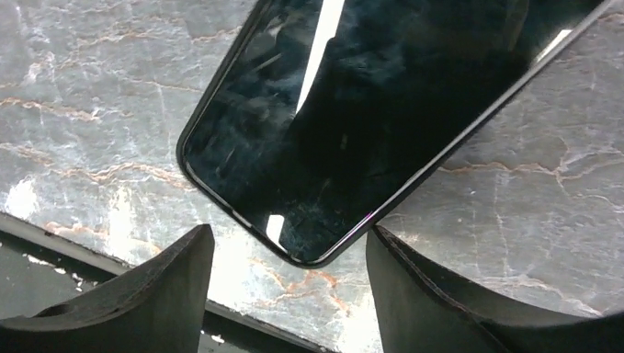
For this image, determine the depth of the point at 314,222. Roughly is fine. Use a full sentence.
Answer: The scene depth at the point at 314,222 is 6 inches.
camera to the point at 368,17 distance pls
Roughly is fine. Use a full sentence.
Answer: The point at 368,17 sits 5 inches from the camera.
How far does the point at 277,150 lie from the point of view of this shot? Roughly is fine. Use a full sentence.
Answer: Seen from the camera, the point at 277,150 lies at a depth of 6 inches.
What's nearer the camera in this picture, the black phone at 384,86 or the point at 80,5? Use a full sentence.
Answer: Of the black phone at 384,86 and the point at 80,5, the shallower in depth is the black phone at 384,86.
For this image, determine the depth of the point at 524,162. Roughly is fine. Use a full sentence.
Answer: Seen from the camera, the point at 524,162 lies at a depth of 5 inches.
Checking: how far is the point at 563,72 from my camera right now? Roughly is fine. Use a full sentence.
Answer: Measured from the camera, the point at 563,72 is 5 inches away.
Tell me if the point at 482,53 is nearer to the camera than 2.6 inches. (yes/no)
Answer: no
